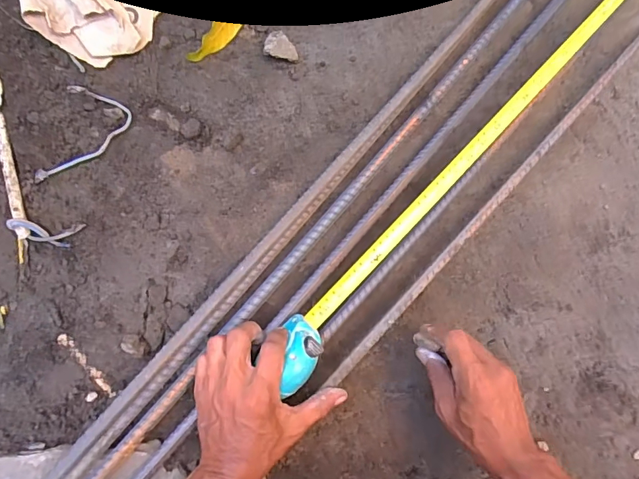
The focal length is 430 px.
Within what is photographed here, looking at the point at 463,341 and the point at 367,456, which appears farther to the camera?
the point at 367,456

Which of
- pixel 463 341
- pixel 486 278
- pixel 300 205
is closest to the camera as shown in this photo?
pixel 463 341

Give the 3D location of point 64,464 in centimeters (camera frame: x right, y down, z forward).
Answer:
(-22.6, 19.9, 37.6)

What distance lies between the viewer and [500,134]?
482 millimetres

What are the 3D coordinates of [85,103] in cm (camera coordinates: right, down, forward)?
(-24.1, -14.1, 43.8)

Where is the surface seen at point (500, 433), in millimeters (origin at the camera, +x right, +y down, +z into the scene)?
(150, 161, 365)

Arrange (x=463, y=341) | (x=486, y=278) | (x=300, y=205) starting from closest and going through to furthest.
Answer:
(x=463, y=341), (x=300, y=205), (x=486, y=278)

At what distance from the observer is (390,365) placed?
0.468 metres

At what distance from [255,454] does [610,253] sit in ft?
1.492

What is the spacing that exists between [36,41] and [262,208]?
0.949 feet

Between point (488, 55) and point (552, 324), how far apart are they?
0.328m

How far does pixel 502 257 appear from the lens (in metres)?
0.499

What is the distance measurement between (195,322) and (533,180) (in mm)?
411

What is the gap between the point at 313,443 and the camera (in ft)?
1.451

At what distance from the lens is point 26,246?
420mm

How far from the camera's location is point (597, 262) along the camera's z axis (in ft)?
1.689

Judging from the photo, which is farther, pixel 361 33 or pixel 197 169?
pixel 361 33

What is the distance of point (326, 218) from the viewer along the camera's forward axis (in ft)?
1.474

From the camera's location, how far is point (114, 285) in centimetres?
44.7

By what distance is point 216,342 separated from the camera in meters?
0.385

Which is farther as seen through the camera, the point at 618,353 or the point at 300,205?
the point at 618,353

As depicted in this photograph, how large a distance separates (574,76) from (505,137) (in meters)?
0.147

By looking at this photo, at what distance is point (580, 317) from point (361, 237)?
27.2cm
